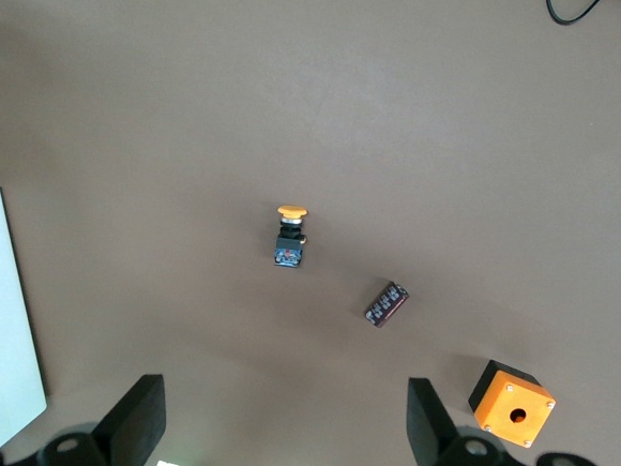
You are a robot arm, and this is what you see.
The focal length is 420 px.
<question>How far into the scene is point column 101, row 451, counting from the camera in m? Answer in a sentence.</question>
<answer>The distance between the lens and point column 101, row 451 is 0.113 m.</answer>
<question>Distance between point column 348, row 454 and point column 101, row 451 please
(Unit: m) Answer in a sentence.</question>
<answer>The actual distance between point column 348, row 454 and point column 101, row 451 is close to 0.608 m.</answer>
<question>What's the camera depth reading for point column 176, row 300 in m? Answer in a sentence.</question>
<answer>The camera is separated from point column 176, row 300 by 0.614 m.</answer>
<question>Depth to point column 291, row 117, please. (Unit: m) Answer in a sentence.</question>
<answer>In camera coordinates, point column 291, row 117 has a depth of 0.552 m.</answer>
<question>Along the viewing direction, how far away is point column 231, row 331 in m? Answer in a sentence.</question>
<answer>The depth of point column 231, row 331 is 0.615 m.</answer>
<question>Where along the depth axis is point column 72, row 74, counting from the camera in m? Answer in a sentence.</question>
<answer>The distance between the lens and point column 72, row 74 is 0.566 m.</answer>
